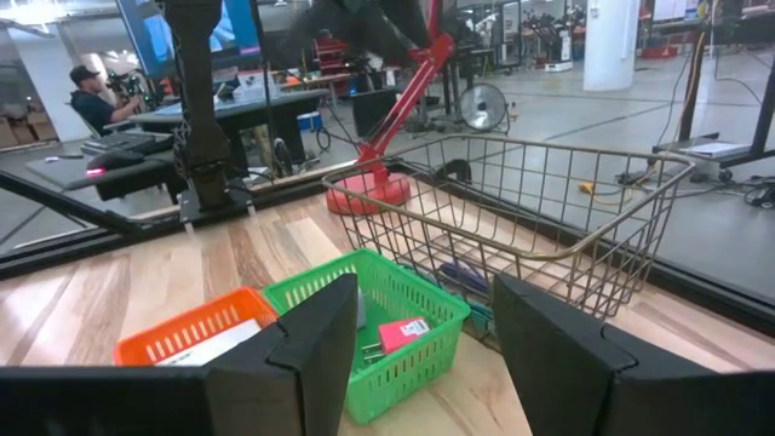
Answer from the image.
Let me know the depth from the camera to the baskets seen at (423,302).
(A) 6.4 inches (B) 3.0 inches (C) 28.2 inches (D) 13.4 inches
D
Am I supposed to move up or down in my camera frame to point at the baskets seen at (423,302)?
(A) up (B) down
B
